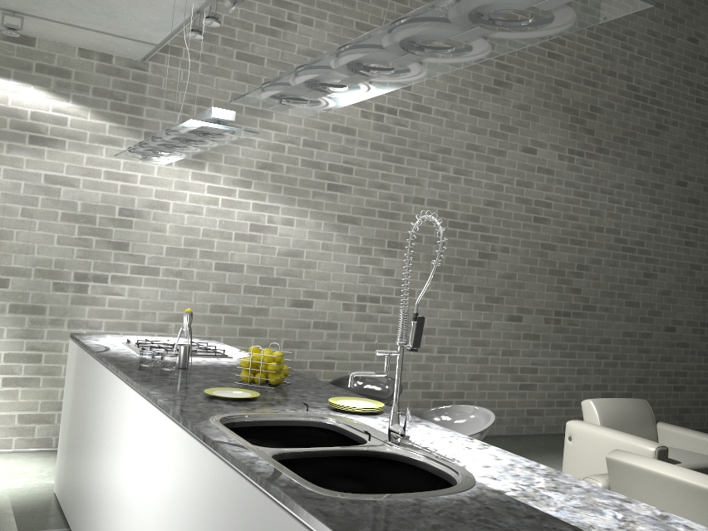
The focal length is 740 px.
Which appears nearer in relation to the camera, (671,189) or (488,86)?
(488,86)

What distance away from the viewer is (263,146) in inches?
244

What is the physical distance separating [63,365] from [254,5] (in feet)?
10.7

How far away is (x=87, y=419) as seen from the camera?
381cm

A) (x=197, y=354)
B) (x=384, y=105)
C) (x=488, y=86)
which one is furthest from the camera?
(x=488, y=86)

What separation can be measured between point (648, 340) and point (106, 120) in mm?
6429

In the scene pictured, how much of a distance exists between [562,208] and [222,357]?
5.00 meters

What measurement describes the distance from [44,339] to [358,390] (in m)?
2.57

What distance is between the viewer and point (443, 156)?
7098 millimetres

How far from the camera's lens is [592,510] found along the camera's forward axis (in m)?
1.81

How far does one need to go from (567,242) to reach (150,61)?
4.66 metres

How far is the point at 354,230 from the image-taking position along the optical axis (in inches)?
262

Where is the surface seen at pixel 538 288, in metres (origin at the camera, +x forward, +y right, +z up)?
(7.75, 1.93, -0.24)

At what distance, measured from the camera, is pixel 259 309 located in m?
6.23

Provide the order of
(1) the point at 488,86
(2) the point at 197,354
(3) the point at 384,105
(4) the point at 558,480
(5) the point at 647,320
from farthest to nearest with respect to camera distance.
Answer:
(5) the point at 647,320 > (1) the point at 488,86 > (3) the point at 384,105 > (2) the point at 197,354 > (4) the point at 558,480

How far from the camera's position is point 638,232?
27.8 feet

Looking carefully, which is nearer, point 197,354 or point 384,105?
point 197,354

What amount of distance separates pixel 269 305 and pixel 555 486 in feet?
14.6

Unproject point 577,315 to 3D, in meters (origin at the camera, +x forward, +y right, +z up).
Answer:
(8.04, 2.43, -0.54)

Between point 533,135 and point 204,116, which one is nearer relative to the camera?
point 204,116

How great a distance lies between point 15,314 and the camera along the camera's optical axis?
17.4 ft

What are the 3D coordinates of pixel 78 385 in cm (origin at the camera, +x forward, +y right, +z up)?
(413, -154, -67)

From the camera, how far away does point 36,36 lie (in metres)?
5.29
